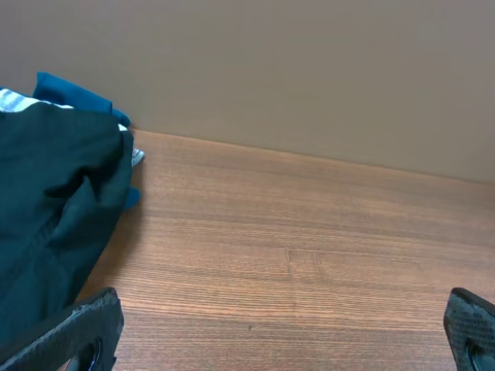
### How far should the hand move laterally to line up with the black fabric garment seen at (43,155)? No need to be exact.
Left 25 centimeters

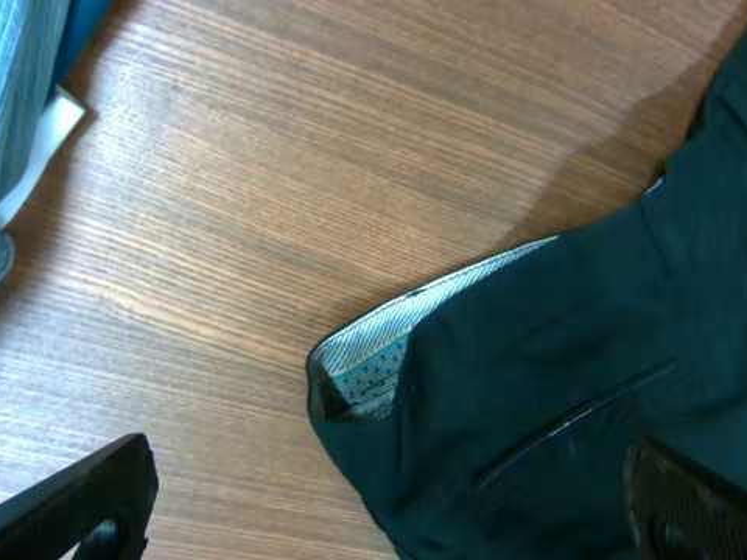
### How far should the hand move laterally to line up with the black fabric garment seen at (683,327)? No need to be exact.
Right 16 centimeters

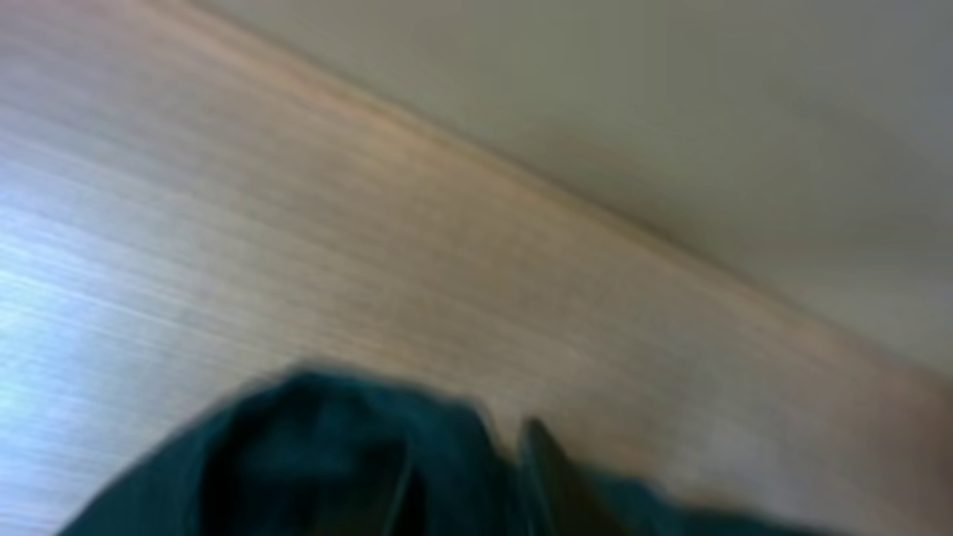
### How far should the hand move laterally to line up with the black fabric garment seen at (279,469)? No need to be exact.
Left 9 centimeters

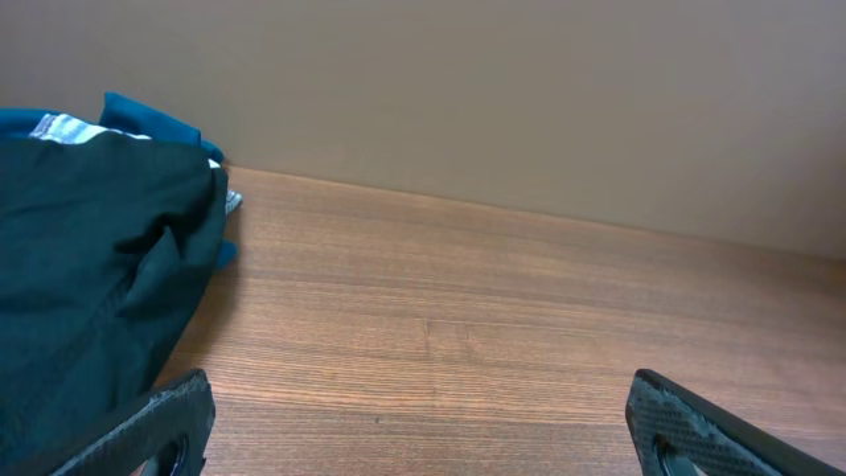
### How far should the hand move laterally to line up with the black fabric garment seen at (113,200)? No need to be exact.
Left 24 centimeters

